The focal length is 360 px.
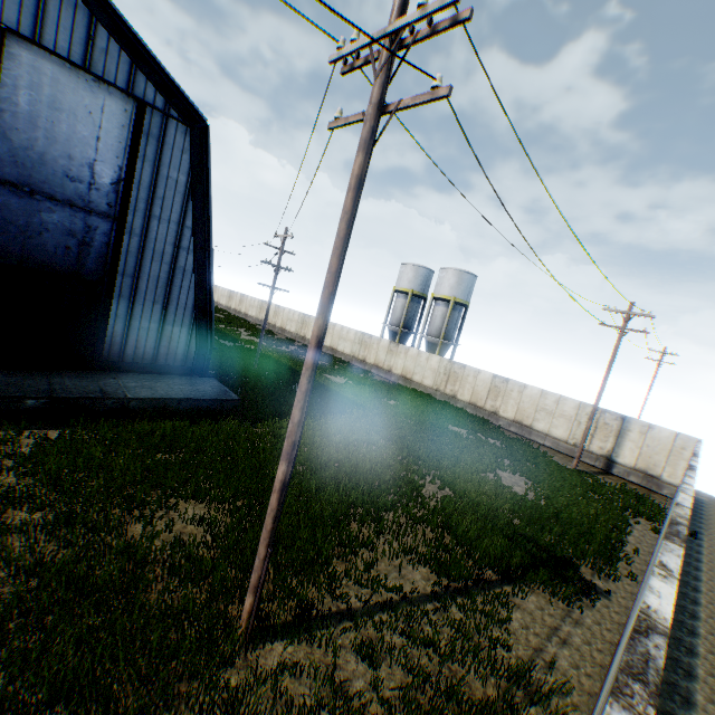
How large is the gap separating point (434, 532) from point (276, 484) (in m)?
6.80

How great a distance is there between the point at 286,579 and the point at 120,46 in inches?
702

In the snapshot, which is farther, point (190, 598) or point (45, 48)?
point (45, 48)

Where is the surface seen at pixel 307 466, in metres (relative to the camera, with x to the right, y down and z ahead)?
(-1.73, 3.78, 12.41)

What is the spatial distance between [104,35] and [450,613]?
2036cm

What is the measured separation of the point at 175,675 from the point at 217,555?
7.65 feet

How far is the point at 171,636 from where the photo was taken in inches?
217

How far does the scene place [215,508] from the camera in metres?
8.34

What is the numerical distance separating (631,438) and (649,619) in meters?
23.3

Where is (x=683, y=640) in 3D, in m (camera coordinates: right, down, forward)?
(7.99, 6.95, 8.77)

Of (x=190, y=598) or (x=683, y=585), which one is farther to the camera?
(x=683, y=585)

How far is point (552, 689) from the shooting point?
19.6ft

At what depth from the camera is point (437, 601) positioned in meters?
7.88

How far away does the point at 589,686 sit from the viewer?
679 cm

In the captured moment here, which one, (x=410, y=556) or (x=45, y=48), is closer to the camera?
(x=410, y=556)

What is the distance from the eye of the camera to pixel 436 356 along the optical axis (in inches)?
1240

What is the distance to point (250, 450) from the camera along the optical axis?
1234 centimetres

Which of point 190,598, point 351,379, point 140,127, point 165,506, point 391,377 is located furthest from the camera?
point 391,377

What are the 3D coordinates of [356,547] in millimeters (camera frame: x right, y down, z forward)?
(-13, 4596, 8625)

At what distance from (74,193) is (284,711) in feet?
53.4

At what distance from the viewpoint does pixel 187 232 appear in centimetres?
1574

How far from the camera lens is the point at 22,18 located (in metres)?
11.1

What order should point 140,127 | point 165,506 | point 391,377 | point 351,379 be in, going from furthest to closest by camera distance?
point 391,377 → point 351,379 → point 140,127 → point 165,506
